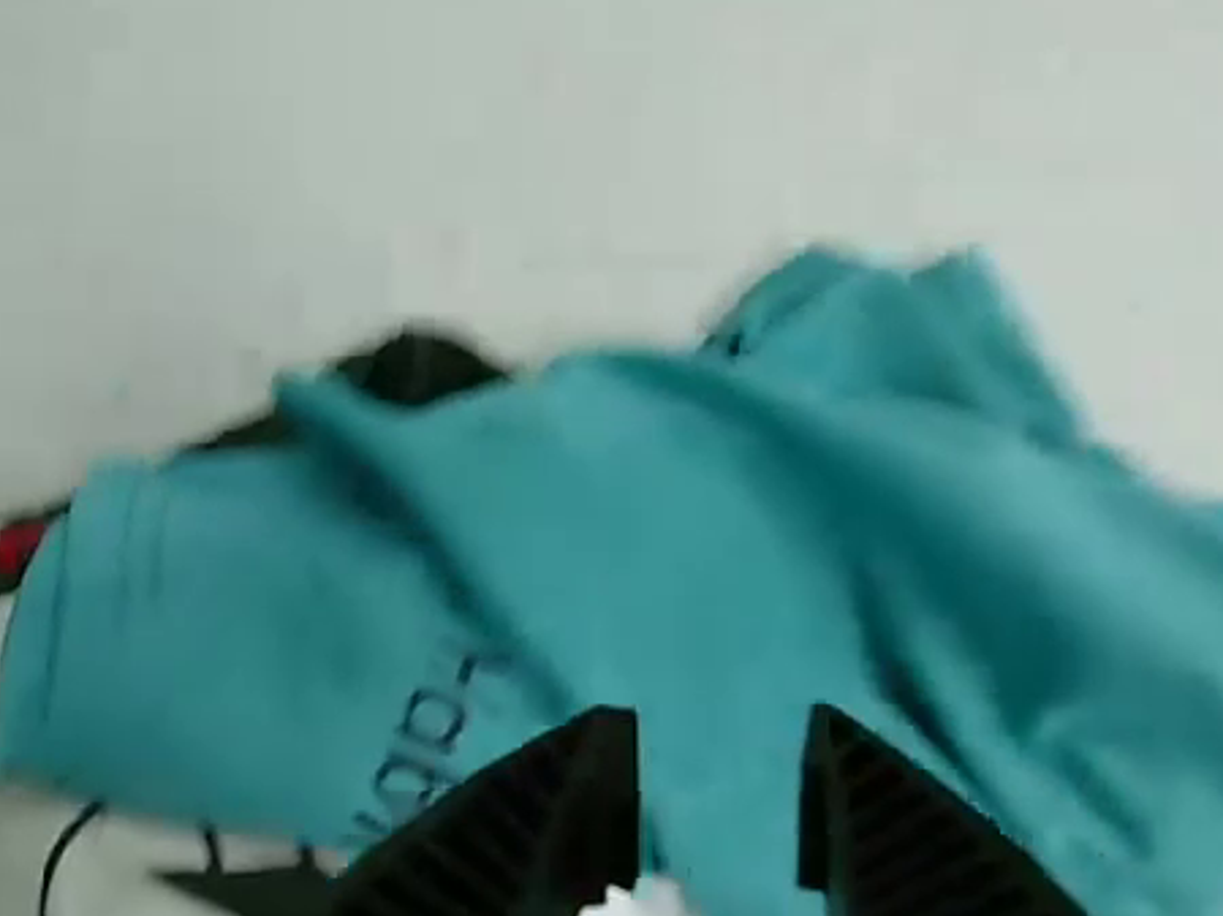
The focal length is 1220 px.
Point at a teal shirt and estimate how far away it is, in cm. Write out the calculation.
Pixel: (854, 506)
Edge pixels: (690, 894), (856, 263)
Apparent span = √((856 − 690)² + (894 − 263)²) = 652 px
Real span ≈ 17.2 cm
Depth = focal length × real span ÷ apparent span = 1220 × 17.2 ÷ 652 = 32.2 cm
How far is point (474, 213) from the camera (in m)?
0.376
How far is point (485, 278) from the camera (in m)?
0.369
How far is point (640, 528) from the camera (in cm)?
30.0
